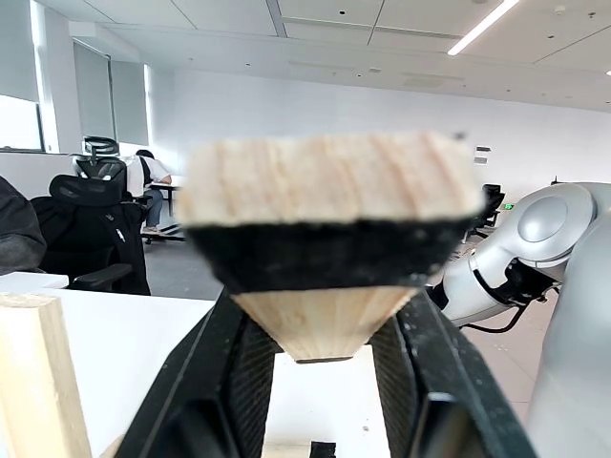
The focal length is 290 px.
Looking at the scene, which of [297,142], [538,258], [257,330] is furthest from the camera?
[538,258]

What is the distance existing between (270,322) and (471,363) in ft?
0.13

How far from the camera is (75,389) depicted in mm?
170

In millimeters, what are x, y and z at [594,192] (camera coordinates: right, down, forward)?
(268, -52, 273)

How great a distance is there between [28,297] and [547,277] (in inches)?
17.33

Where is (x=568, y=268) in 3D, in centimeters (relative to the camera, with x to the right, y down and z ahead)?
(24.1, 2.0, 27.3)

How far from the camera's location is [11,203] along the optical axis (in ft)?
2.66

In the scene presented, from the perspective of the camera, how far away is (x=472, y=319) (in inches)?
14.01

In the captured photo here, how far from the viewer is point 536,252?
293 millimetres

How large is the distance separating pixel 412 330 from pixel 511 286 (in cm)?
32.9

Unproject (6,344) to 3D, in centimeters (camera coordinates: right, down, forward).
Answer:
(-15.8, 5.0, 14.6)

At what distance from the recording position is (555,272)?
0.957ft

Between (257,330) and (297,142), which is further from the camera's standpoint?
(257,330)

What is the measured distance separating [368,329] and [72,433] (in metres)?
0.20

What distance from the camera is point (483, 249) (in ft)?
1.12

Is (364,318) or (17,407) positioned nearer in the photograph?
(364,318)

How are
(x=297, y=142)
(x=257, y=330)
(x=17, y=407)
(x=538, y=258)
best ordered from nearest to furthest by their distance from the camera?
1. (x=297, y=142)
2. (x=257, y=330)
3. (x=17, y=407)
4. (x=538, y=258)

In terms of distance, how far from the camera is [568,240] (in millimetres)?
274

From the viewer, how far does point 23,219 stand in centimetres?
82.1

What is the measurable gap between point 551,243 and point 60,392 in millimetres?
401

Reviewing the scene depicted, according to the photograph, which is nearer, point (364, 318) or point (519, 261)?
point (364, 318)

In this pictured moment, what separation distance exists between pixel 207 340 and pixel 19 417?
180mm

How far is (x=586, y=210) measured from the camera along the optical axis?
267mm
